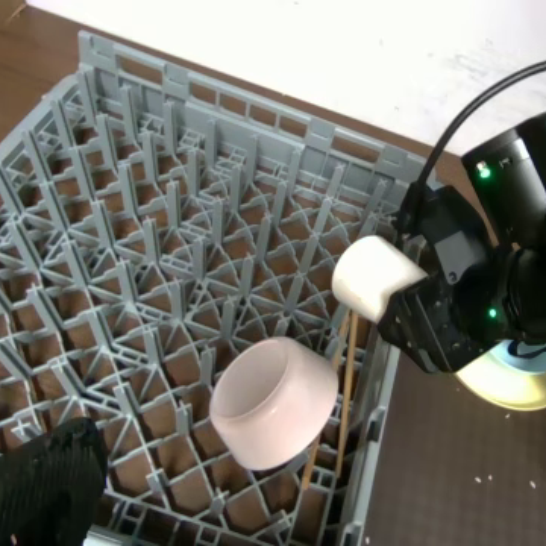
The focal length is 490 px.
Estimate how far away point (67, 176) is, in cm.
58.9
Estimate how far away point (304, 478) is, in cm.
47.1
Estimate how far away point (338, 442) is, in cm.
49.4
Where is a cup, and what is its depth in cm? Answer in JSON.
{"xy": [273, 396], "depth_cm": 39.5}
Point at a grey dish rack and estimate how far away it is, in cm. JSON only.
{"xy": [132, 244], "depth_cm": 56.3}
